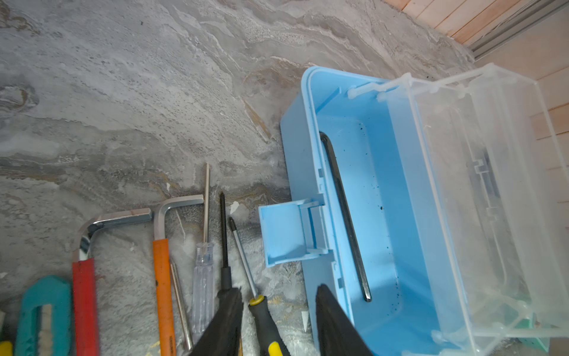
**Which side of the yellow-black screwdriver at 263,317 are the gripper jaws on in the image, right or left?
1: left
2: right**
2

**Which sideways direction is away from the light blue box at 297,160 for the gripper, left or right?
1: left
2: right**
1

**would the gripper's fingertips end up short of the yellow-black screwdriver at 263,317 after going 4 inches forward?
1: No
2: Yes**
1

